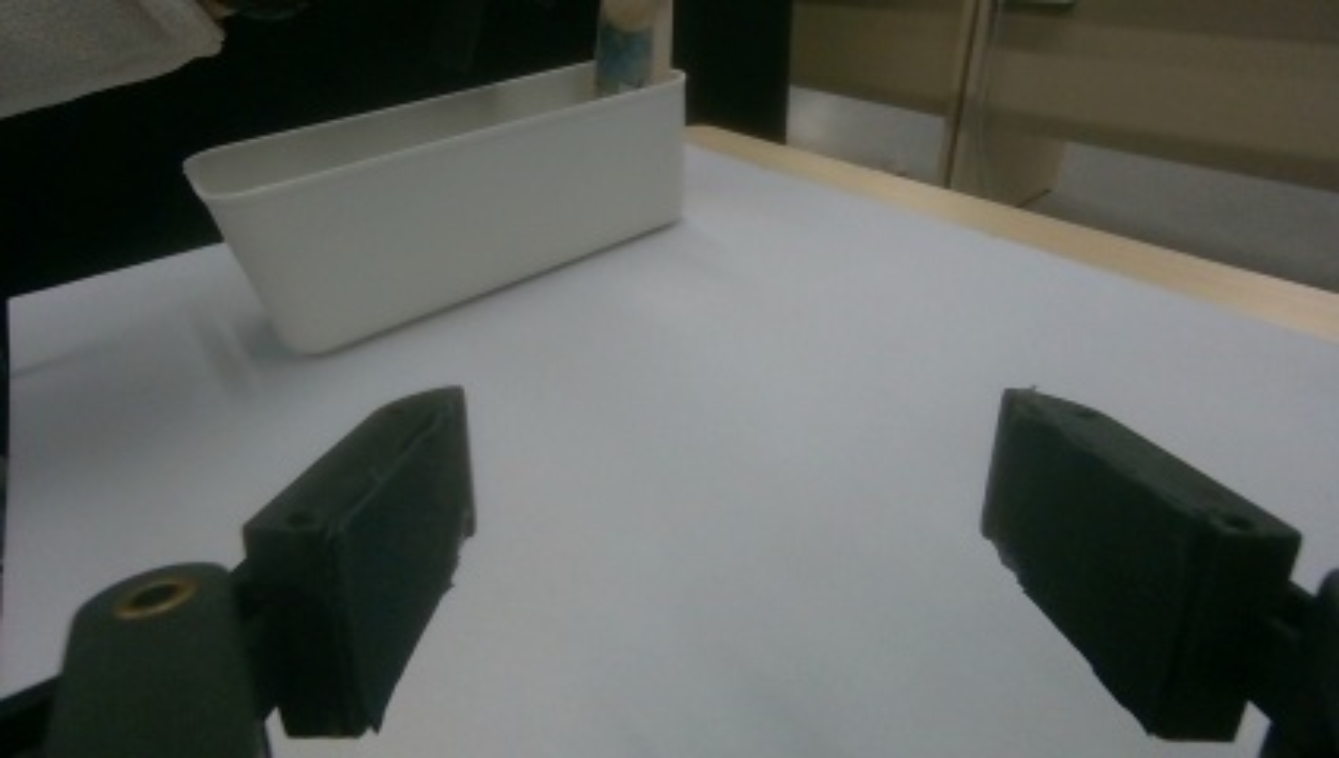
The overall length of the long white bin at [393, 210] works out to 25.4 cm.
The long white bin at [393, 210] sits 35.1 cm from the camera.
